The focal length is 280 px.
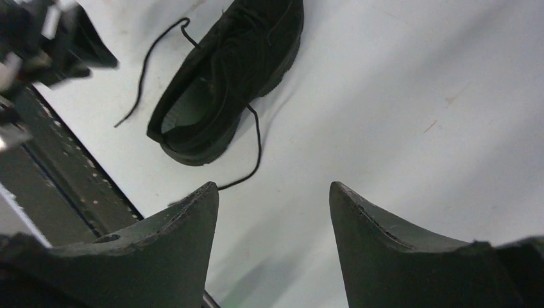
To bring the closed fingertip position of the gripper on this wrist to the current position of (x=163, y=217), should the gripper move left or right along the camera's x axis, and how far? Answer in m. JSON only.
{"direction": "left", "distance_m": 0.038}

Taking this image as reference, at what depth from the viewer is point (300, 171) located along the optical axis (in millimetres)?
388

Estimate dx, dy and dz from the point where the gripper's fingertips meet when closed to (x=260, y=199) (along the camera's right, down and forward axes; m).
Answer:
(-0.018, 0.046, 0.240)

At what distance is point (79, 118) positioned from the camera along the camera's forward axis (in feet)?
1.317

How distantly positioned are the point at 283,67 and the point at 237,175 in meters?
0.162

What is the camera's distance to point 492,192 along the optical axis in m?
0.378

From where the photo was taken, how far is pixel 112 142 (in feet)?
1.307

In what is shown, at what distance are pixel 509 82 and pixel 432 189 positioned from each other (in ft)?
0.610

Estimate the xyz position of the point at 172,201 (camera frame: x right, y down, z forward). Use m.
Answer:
(-0.146, 0.067, 0.393)

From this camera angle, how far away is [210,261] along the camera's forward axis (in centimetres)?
38.8

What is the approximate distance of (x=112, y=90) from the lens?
40.1 cm

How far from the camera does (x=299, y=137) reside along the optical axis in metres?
0.390

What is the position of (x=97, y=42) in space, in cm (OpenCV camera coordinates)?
(-20.2, -12.7, 31.2)

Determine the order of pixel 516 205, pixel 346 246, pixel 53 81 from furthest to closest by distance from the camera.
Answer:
pixel 516 205 → pixel 53 81 → pixel 346 246

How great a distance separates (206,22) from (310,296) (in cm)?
41.7

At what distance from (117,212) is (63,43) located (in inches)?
9.19

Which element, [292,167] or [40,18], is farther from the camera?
[292,167]

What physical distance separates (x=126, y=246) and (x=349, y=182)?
0.348 meters

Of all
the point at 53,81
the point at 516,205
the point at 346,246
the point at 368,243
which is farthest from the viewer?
the point at 516,205

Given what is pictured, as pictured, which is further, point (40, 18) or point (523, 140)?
point (523, 140)

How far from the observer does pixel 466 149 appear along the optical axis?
1.251ft

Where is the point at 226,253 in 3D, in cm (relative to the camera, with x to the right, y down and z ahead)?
(-6.7, 13.9, 38.8)

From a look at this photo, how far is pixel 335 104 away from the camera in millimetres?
390

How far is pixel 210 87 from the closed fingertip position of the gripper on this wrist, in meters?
0.196

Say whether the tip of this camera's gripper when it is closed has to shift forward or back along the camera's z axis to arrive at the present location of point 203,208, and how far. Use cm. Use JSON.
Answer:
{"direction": "back", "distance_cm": 3.2}
